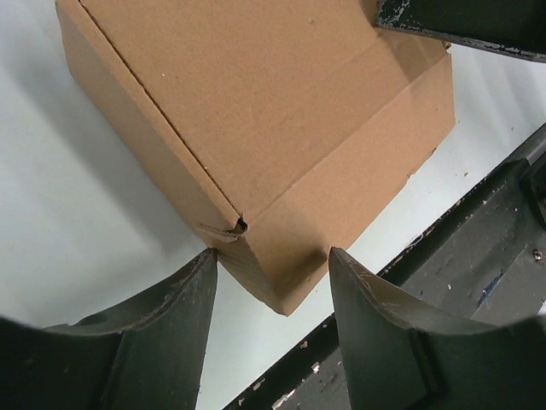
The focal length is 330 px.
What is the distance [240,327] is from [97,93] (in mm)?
124

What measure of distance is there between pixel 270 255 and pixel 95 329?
0.072m

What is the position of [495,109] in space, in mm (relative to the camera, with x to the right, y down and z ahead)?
(212, -95, 319)

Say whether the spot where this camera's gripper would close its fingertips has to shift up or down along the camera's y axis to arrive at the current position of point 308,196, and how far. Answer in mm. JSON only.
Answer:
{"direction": "up", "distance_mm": 23}

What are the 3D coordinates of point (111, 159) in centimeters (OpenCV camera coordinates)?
(-7.4, -2.2, 14.8)

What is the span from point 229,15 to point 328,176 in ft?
0.248

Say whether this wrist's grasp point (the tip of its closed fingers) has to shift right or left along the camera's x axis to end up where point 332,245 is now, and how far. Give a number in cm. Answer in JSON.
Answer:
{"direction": "right", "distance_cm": 2.8}

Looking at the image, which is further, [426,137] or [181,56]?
[426,137]

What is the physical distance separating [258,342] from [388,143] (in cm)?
12.3

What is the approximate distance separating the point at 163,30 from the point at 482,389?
129 millimetres

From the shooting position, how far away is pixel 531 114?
0.354 metres

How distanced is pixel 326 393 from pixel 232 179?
0.138 m

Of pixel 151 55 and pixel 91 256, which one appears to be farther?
pixel 91 256

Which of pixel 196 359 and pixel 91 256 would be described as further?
pixel 91 256

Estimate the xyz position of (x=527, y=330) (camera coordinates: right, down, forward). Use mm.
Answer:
(29, 14, 38)

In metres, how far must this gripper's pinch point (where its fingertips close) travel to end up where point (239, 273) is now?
0.021

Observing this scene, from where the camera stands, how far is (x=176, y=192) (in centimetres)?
14.0

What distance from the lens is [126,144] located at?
0.149 meters

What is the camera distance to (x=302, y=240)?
5.56 inches

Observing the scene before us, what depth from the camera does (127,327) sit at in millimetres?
71

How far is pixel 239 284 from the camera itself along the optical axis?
17.2 centimetres

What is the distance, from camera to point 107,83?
0.378 ft

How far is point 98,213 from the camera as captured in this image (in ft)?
0.470

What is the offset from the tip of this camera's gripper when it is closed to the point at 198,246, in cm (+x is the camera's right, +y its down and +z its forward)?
(-3.6, 0.1, 1.4)

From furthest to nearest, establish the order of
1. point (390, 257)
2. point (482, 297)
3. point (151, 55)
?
point (482, 297) → point (390, 257) → point (151, 55)

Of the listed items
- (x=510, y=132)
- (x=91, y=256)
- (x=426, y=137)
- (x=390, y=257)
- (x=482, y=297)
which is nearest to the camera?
(x=91, y=256)

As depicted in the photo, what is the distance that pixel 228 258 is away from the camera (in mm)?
151
